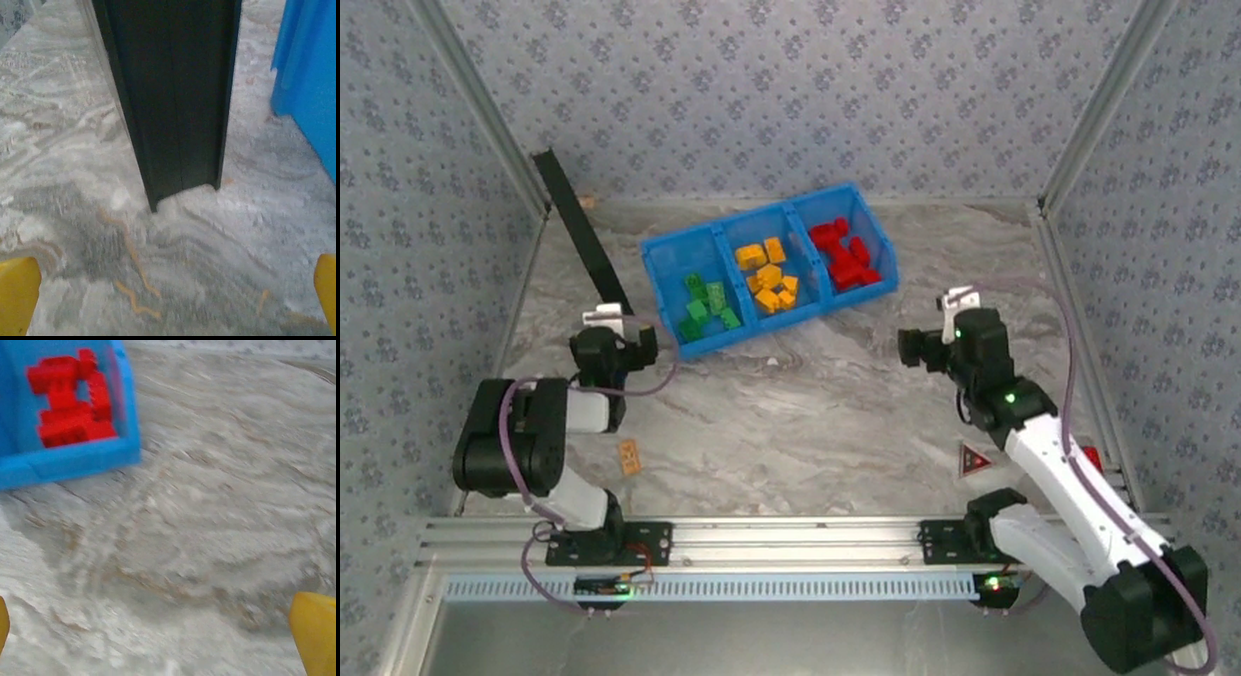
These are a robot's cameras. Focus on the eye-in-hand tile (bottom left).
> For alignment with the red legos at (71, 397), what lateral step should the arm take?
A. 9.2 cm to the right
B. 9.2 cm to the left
B
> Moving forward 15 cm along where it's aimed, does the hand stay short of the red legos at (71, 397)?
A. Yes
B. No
A
